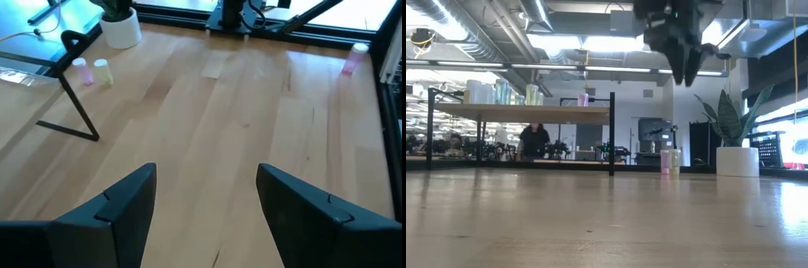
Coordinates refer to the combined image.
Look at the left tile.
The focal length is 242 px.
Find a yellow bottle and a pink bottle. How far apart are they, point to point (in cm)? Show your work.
Yellow bottle: pixel (101, 71), depth ≈ 53.6 cm
Pink bottle: pixel (81, 70), depth ≈ 54.2 cm
Gap in the image plane ≈ 4.8 cm
Depth gap = 54.2 - 53.6 = 0.6 cm
Total distance = √(gap in the image plane² + depth gap²) = √(4.8² + 0.6²) = 4.8 cm
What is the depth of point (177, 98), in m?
0.53
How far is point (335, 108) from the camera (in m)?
0.48
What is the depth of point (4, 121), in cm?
31.6
